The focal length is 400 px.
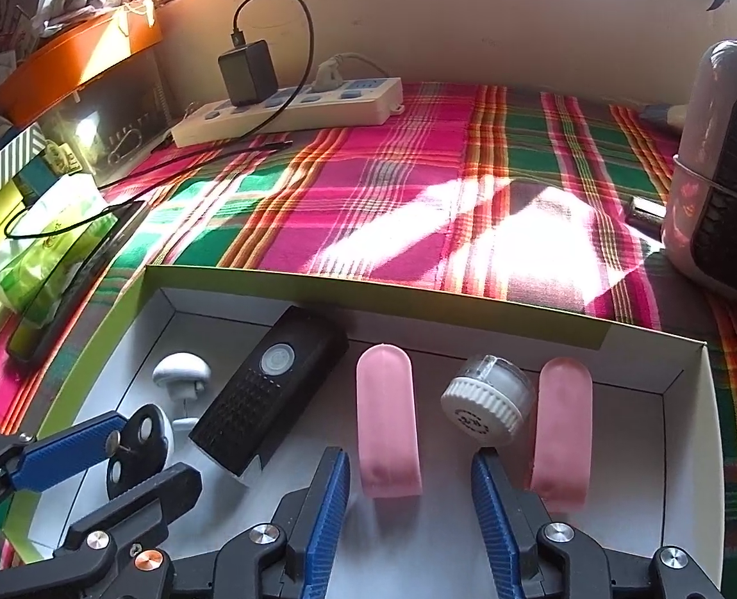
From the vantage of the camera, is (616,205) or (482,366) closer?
(482,366)

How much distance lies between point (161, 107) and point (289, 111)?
290 mm

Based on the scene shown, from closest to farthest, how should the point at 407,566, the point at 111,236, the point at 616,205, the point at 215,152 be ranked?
the point at 407,566 → the point at 616,205 → the point at 111,236 → the point at 215,152

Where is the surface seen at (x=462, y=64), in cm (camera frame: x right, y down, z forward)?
(9.6, -26.9, 38.0)

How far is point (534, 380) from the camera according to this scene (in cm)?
13.1

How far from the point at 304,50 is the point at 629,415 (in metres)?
0.49

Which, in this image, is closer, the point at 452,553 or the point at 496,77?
the point at 452,553

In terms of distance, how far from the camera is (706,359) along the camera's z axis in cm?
9.0

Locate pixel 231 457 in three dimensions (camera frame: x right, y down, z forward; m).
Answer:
(-0.045, 0.048, 0.112)

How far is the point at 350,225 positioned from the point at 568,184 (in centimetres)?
14.3

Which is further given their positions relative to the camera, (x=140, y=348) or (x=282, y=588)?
(x=140, y=348)

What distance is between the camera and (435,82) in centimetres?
39.2

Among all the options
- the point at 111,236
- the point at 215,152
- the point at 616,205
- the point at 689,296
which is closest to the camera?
the point at 689,296

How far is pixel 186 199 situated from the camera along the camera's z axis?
29.0 centimetres

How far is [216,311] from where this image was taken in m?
0.18

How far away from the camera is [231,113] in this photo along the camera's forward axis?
0.36 meters

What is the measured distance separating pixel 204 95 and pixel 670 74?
1.933 ft

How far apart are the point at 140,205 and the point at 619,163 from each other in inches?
14.74

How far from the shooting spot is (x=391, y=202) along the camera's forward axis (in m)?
0.23

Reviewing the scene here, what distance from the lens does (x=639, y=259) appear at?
17.2 cm

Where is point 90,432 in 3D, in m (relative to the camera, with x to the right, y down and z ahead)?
(-0.113, 0.047, 0.122)

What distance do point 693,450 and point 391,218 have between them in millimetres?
183

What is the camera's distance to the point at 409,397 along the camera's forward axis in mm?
115
